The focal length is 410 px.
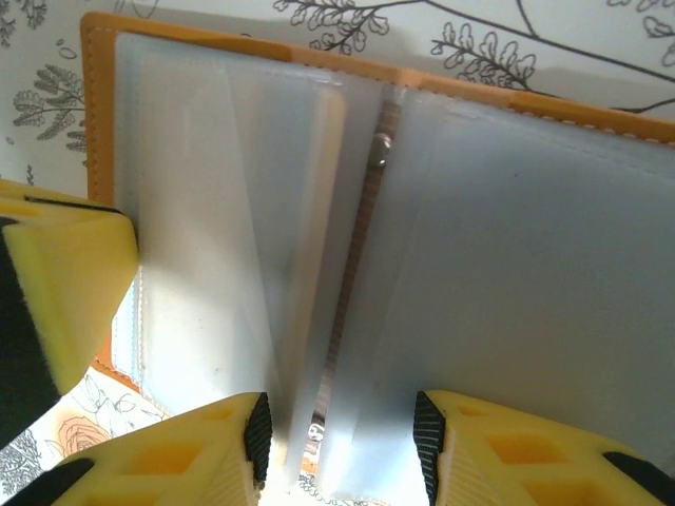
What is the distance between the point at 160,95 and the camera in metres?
0.091

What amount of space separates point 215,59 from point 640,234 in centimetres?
8.5

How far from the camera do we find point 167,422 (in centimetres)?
7.5

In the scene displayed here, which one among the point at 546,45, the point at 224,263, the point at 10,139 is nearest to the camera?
the point at 546,45

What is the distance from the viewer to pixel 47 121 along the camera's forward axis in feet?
0.390

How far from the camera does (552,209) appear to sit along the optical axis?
0.232ft

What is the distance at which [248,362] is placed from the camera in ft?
0.333

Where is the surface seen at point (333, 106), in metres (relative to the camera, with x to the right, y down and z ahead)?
(-0.001, -0.027, 0.076)

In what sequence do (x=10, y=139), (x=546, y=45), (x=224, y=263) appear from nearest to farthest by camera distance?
(x=546, y=45) → (x=224, y=263) → (x=10, y=139)

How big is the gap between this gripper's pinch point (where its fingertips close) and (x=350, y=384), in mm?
6

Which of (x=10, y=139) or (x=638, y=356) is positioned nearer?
(x=638, y=356)

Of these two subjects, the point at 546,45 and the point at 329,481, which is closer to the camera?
the point at 546,45

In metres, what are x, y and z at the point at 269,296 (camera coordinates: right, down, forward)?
(-0.016, 0.010, 0.093)

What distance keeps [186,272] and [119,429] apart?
85 mm

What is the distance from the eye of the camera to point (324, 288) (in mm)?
89

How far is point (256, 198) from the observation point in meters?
0.087

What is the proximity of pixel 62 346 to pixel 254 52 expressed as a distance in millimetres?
70

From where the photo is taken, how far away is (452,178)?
0.074 m

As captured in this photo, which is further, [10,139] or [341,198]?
[10,139]

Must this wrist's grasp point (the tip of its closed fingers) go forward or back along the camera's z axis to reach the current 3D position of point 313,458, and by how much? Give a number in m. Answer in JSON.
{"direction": "forward", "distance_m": 0.017}

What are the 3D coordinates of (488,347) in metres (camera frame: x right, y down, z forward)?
(0.029, 0.019, 0.081)

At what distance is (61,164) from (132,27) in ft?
0.165

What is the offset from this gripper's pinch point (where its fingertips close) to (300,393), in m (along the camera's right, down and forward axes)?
(-0.011, -0.002, 0.006)

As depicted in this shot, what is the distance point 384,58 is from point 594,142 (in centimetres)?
4.1

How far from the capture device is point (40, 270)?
7.0 cm

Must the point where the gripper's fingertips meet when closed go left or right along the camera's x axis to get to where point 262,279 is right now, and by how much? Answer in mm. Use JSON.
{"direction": "left", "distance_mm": 19}

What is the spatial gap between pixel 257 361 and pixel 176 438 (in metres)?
0.032
